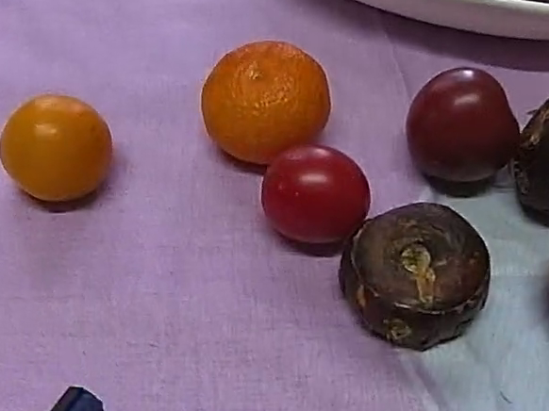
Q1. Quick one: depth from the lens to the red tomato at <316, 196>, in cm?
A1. 16.4 cm

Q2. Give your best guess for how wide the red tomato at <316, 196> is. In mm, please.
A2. 31 mm

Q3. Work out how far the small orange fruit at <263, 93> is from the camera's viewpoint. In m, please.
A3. 0.184 m

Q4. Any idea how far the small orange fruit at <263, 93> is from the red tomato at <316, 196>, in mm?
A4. 44 mm

